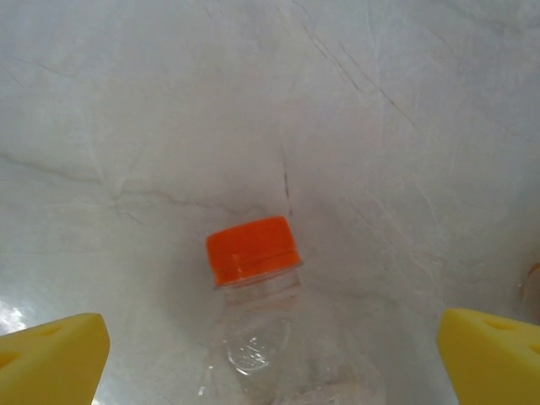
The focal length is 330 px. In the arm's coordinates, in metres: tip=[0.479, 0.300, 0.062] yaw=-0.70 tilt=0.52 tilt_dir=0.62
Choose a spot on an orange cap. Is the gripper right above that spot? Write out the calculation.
Orange cap: at (253, 250)
Going straight down, the gripper lands at: (257, 298)
Offset right in the picture ≈ -0.004 m
Offset up in the picture ≈ 0.022 m
Picture right, in the arm's axes = (cos(yaw), sin(yaw)) = (cos(-0.70), sin(-0.70)) = (0.765, -0.644)
Picture up, in the arm's axes = (-sin(yaw), cos(yaw)) = (0.644, 0.765)
Move = offset right × picture right + offset up × picture up = -0.004 × (0.765, -0.644) + 0.022 × (0.644, 0.765) = (0.011, 0.019) m
New position = tip + move = (0.479, 0.300) + (0.011, 0.019) = (0.490, 0.319) m
Distance to move = √(0.011² + 0.019²) = 0.022 m
Lined up (within 0.02 m)? 0.022 ≥ 0.02, so no
